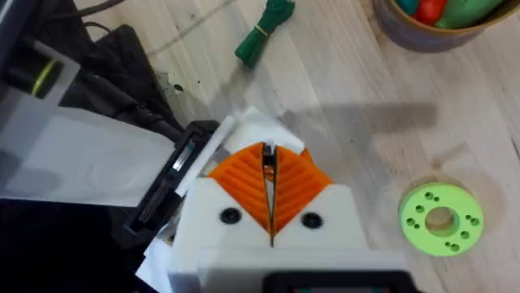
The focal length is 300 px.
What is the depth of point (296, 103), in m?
0.393
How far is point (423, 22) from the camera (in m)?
0.300
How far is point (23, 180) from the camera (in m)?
0.158
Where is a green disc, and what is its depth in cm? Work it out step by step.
Location: (447, 241)
Edges: (412, 190), (469, 247)
Apparent size = sqrt((469 - 412)^2 + (247 - 190)^2) = 81 px
Physical size: about 9.1 cm
Distance from the camera = focal length * physical size / apparent size = 300 * 9.1 / 81 = 33.7 cm
